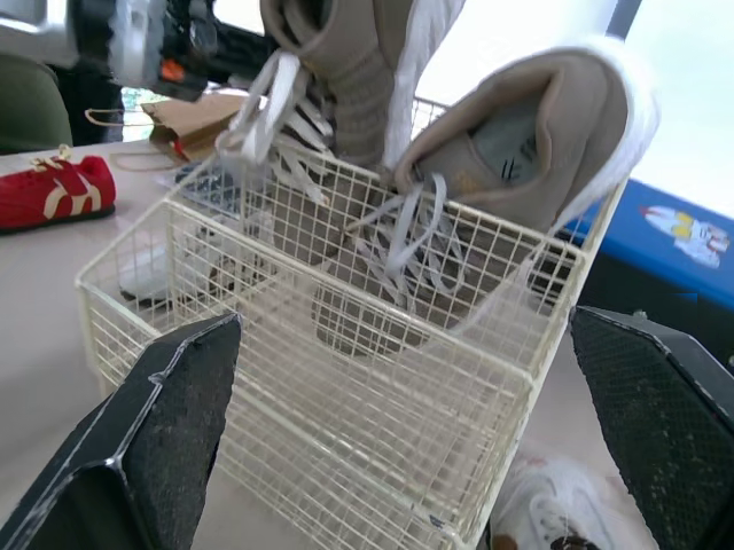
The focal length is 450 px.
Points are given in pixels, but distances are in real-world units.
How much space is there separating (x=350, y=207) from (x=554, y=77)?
138mm

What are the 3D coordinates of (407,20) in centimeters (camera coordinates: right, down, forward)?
(2.1, -12.9, 22.4)

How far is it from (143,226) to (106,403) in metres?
0.23

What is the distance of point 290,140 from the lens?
0.28 meters

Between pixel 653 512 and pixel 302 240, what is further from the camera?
pixel 302 240

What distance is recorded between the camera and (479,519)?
179 millimetres

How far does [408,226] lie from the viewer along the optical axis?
0.831ft

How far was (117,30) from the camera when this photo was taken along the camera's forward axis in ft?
0.78

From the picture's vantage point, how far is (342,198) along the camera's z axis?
28.7 cm

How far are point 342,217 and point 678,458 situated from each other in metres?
0.24

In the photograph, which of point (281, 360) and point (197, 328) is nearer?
point (197, 328)

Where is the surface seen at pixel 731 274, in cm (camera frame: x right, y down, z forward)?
(35.8, -0.2, 43.2)

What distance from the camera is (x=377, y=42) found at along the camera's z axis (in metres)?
0.24

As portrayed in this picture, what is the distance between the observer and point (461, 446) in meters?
0.34

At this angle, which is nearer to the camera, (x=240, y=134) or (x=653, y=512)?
(x=653, y=512)

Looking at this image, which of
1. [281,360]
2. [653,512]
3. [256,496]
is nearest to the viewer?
[653,512]

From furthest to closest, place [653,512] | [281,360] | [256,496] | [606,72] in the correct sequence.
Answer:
[281,360], [256,496], [606,72], [653,512]

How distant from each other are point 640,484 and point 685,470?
0.01 meters

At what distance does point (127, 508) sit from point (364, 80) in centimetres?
23.9

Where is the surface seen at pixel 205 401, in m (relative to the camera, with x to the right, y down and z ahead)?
(-0.029, 0.023, 0.081)

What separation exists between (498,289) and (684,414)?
19.9 cm

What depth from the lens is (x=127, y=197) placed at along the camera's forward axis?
56.7cm

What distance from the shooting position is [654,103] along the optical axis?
0.23 m
